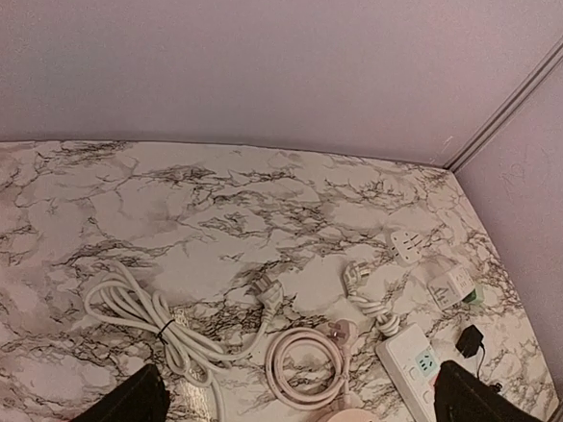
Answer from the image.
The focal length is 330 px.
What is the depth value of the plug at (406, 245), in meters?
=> Depth: 0.552 m.
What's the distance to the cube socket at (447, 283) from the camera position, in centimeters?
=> I'd estimate 48.9 cm.
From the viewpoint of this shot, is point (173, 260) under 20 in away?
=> Yes.
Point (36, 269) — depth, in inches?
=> It's about 12.2 in away.
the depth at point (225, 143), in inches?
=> 21.8 in.
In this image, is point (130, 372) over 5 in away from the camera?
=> Yes.
